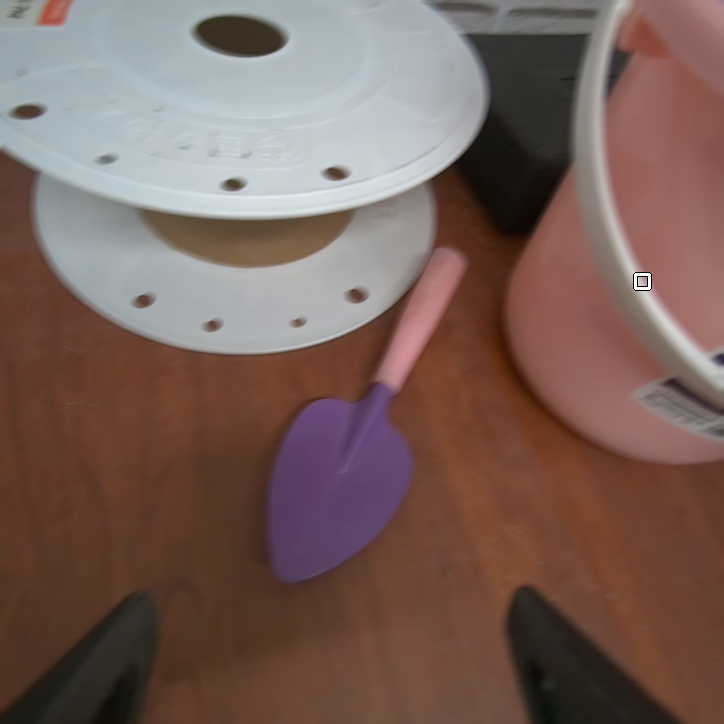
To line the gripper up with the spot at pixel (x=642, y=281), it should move 11.3 cm to the right and 4.9 cm up.
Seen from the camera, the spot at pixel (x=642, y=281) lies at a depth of 14.9 cm.
